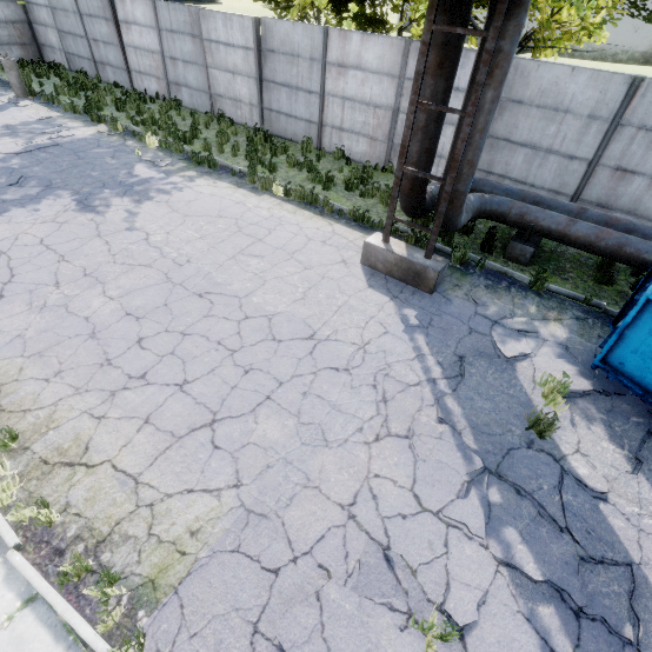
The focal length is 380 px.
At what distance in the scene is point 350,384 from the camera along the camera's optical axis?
588 centimetres

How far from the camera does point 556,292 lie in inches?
322

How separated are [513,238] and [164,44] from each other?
16.8 m

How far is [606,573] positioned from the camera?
4.14m

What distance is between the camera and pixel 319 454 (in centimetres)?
497

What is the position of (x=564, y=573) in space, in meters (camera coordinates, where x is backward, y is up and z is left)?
(-4.07, -2.65, -2.56)

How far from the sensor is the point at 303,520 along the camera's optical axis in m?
4.35

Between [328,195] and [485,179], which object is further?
[328,195]

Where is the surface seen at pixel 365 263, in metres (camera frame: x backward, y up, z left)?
(-8.37, 1.41, -0.88)

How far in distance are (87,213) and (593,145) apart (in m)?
12.7

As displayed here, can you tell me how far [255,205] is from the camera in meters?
10.3

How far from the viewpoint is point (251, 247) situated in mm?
8640

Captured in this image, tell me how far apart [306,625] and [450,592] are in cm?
149

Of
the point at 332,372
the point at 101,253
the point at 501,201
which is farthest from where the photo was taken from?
the point at 501,201

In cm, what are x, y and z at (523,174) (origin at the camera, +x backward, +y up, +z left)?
(-1058, 431, -561)

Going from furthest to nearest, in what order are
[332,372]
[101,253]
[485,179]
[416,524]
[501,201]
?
[485,179] → [501,201] → [101,253] → [332,372] → [416,524]

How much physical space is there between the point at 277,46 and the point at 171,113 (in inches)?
239

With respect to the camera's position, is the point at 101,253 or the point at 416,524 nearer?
the point at 416,524

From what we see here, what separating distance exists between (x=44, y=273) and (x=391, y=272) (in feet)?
22.7

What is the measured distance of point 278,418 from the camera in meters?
5.33

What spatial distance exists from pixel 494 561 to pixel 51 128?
703 inches

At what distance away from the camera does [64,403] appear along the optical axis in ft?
17.2

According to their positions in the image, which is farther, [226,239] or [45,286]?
[226,239]
